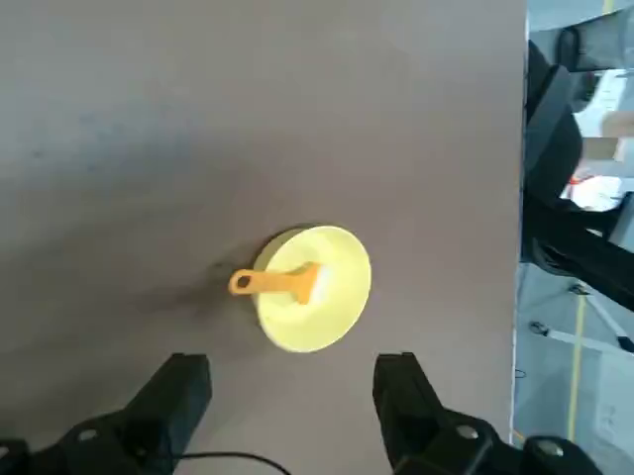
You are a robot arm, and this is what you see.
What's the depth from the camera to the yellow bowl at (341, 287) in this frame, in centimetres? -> 39.0
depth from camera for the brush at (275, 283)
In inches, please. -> 12.9
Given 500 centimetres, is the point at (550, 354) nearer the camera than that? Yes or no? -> Yes.
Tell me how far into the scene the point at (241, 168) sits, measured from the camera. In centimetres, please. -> 32.7
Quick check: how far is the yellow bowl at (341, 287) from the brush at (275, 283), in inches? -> 3.4
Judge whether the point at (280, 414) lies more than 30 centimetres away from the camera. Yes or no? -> Yes.
